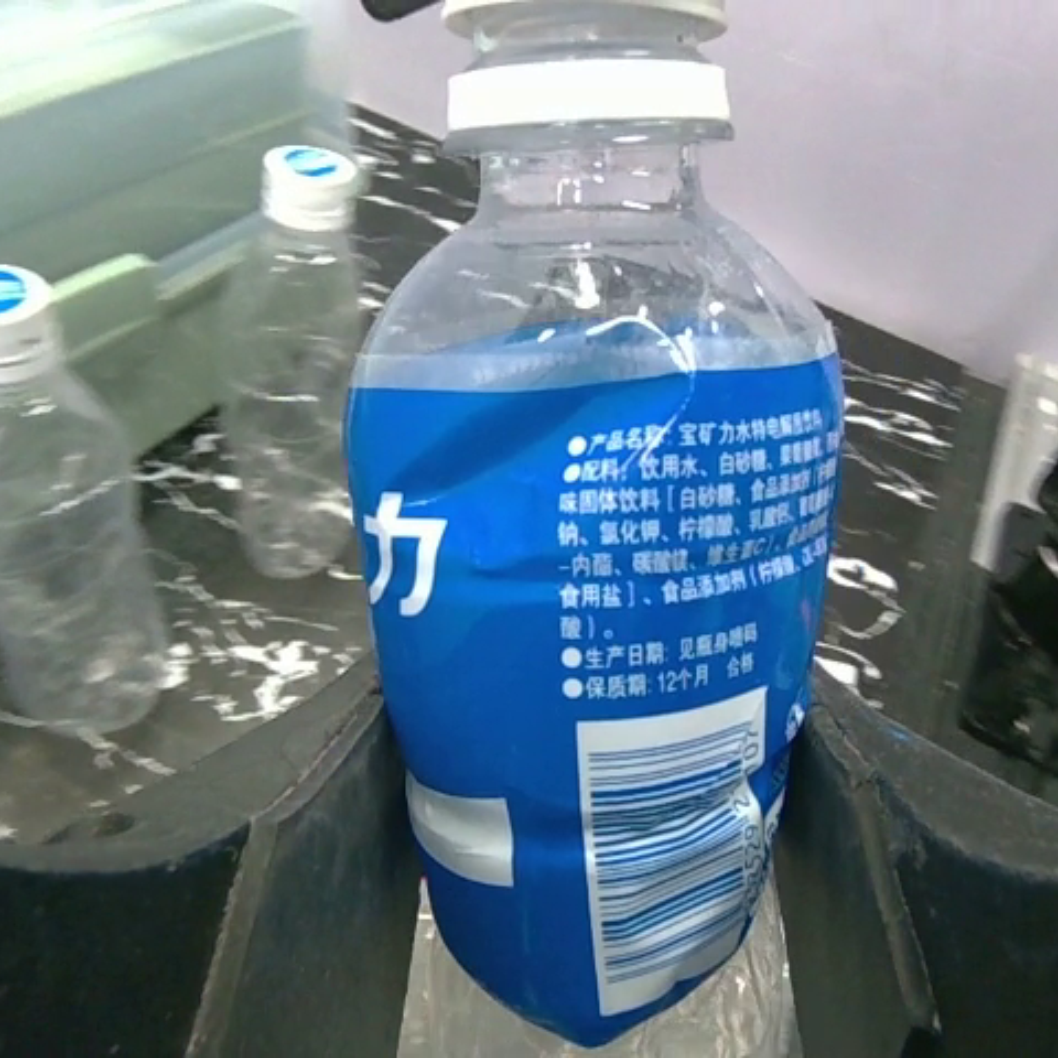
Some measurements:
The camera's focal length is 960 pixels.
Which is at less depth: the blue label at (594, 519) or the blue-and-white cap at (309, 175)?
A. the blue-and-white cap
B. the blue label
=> B
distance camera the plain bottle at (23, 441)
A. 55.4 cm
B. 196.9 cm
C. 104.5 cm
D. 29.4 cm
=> D
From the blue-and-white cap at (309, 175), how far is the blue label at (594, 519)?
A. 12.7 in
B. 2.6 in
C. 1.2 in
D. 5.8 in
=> A
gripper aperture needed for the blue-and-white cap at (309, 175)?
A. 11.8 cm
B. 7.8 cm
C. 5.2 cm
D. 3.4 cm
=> D
